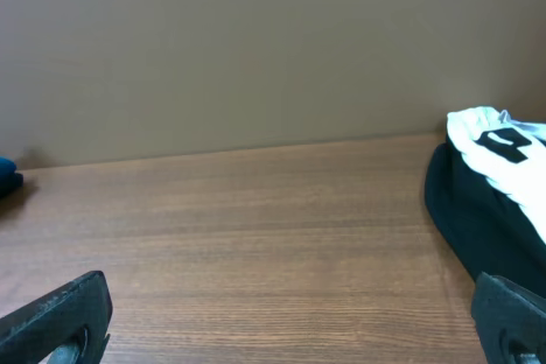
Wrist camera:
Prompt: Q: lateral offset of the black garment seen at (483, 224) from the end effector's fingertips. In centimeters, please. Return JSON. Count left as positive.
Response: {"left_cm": -18.0}

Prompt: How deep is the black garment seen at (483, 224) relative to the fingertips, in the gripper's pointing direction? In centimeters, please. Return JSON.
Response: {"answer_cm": 23.8}

